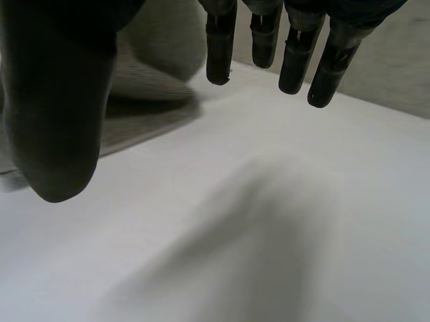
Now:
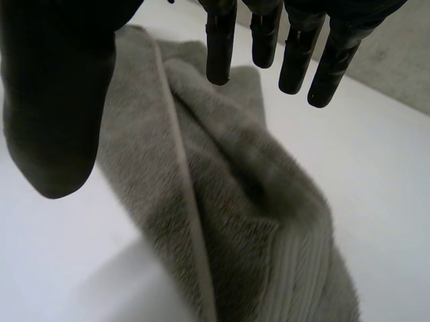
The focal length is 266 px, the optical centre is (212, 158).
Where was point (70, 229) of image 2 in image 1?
out of view
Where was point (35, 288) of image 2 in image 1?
out of view
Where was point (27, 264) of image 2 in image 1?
out of view
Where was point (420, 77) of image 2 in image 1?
out of view
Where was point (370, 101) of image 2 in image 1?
out of view
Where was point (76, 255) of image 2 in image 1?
out of view
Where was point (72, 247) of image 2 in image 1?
out of view
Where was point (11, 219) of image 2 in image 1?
out of view
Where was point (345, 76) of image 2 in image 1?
[397, 111]
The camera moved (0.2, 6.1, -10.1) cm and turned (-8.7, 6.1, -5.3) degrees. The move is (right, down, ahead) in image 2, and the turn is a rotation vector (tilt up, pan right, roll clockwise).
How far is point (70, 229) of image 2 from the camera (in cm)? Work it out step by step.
Match in image 1: out of view, so can't triangulate
Estimated depth: about 23.9 cm
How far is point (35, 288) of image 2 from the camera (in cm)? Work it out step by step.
Match in image 1: out of view, so can't triangulate
Estimated depth: about 20.7 cm
